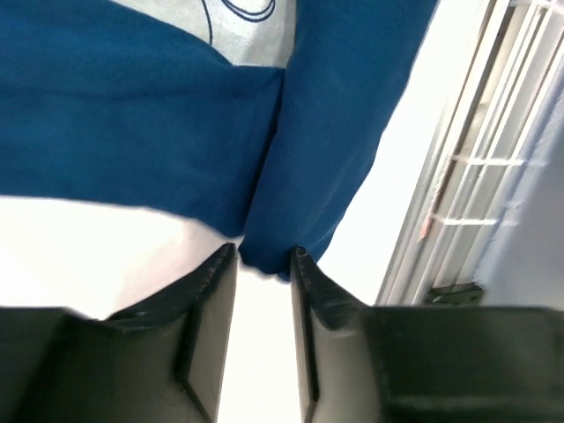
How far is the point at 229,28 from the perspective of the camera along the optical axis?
14.0 cm

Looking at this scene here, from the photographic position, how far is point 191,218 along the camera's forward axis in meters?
0.171

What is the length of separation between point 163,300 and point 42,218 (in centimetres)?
9.3

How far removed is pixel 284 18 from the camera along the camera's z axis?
14.7cm

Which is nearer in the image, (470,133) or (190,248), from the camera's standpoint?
(190,248)

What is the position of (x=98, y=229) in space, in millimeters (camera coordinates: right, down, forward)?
(-81, 7, 156)

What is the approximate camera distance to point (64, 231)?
15.1cm

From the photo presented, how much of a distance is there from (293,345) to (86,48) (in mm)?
212

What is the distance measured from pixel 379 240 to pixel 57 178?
0.621 feet

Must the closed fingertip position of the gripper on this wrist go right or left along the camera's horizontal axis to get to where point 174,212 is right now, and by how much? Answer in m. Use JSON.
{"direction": "left", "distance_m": 0.043}

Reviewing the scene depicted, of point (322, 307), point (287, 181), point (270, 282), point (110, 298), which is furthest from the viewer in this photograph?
point (270, 282)

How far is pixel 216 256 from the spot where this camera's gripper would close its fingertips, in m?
0.026

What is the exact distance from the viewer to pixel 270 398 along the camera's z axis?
10.18 inches

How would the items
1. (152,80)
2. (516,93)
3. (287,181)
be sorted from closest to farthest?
1. (152,80)
2. (287,181)
3. (516,93)

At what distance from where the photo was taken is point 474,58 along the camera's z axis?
0.232m

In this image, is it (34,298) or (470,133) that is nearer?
(34,298)

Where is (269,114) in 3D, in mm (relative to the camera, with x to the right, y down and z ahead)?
(-3, -45, 153)

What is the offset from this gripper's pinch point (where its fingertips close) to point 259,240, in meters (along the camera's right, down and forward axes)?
(-0.002, -0.005, 0.013)

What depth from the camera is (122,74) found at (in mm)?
126

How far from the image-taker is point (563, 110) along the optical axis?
0.866ft

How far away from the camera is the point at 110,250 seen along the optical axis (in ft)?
0.534

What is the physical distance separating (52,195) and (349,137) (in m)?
0.128

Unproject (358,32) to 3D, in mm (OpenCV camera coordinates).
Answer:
(32, -71, 134)

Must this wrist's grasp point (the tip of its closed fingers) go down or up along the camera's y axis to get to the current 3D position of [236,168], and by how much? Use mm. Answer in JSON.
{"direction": "up", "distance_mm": 38}

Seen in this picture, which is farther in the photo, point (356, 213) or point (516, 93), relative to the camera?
point (516, 93)

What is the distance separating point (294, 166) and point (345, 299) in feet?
0.245

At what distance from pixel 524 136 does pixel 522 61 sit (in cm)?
5.8
